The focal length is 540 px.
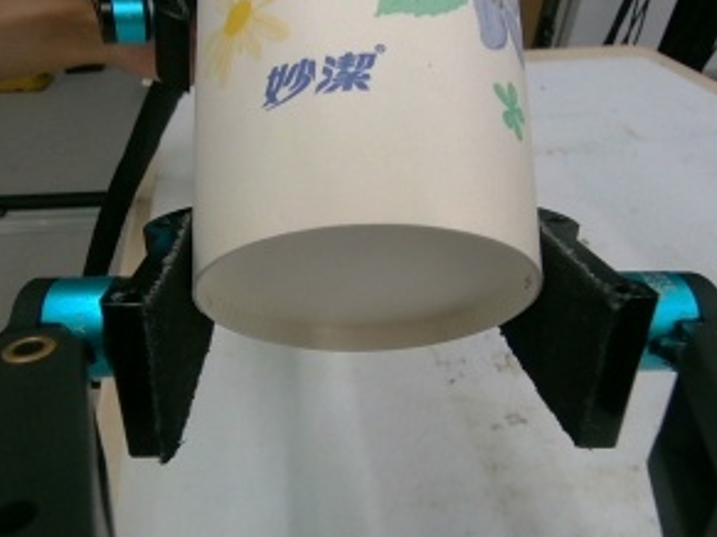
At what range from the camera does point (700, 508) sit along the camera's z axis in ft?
0.226

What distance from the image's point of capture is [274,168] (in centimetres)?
6.6

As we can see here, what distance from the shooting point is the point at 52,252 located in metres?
1.220

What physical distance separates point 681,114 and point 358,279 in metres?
0.510

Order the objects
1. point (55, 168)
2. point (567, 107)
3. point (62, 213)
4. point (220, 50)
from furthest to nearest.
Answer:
point (55, 168) → point (62, 213) → point (567, 107) → point (220, 50)

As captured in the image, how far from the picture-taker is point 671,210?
1.196 ft

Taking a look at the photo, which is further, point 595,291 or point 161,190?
point 161,190

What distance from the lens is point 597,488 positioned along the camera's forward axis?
0.209m

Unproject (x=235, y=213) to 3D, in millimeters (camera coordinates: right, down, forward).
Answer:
(-16, -7, 68)

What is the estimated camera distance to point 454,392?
0.240 m

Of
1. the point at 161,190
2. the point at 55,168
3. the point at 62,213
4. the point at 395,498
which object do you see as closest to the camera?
the point at 395,498

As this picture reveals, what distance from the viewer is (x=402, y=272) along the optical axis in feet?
0.264

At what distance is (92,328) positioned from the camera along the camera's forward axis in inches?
2.92

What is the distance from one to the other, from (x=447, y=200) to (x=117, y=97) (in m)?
2.157

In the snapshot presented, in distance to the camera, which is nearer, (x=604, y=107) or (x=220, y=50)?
(x=220, y=50)

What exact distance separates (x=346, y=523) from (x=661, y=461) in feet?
0.456

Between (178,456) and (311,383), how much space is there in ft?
0.212

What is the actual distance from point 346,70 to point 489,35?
2.1cm

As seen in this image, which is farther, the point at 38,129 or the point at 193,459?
the point at 38,129

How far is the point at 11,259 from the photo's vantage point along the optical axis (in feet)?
3.913

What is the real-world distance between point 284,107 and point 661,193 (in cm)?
38.1

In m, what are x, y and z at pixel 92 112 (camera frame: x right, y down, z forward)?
(-0.936, -0.551, 1.810)

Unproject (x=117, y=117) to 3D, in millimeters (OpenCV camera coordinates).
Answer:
(-832, -523, 1781)
